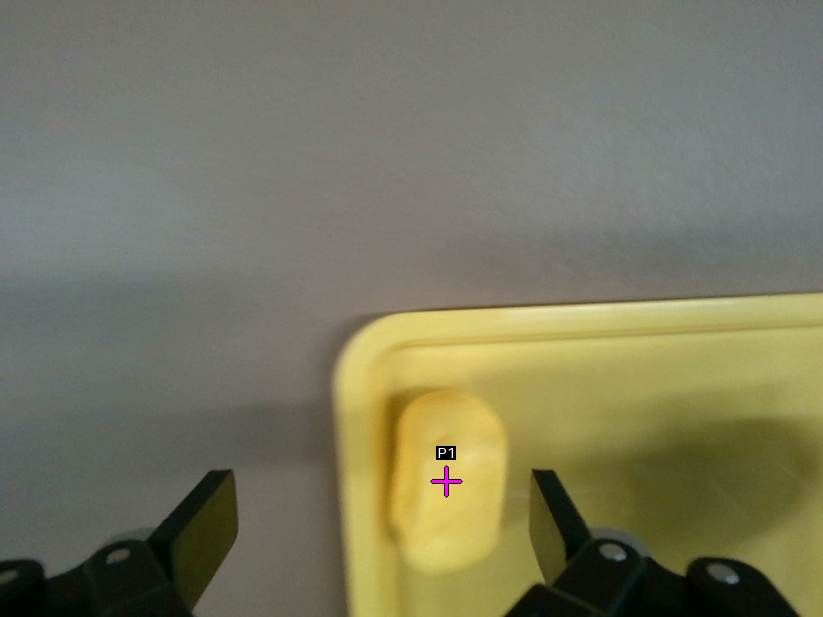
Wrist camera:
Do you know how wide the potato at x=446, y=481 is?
60 mm
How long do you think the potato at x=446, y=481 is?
94 mm
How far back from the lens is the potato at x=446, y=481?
247 mm
